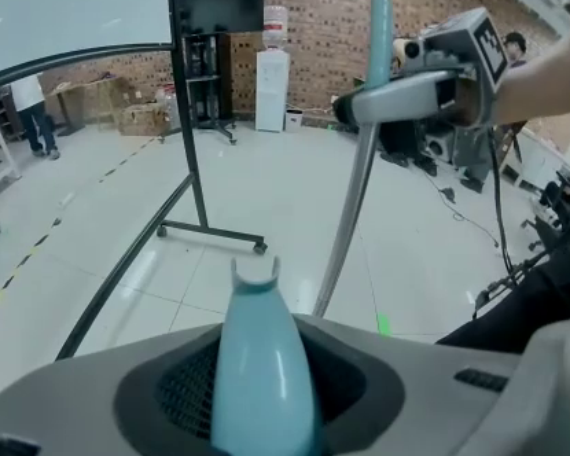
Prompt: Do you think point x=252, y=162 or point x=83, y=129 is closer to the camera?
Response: point x=252, y=162

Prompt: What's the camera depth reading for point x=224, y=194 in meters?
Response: 1.26 meters

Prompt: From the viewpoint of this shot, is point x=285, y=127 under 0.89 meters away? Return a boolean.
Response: false

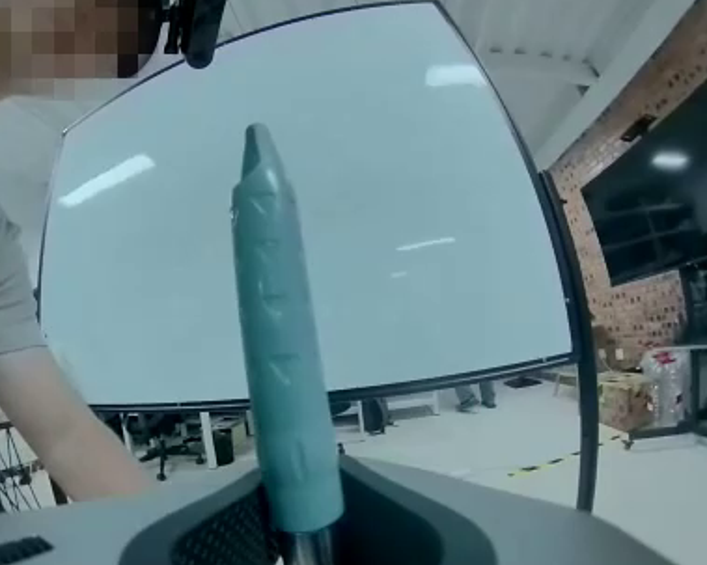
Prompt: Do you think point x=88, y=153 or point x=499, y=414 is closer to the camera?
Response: point x=88, y=153

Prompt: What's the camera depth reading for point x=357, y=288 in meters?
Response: 0.43 meters

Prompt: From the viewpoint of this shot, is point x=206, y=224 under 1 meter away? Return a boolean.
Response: true

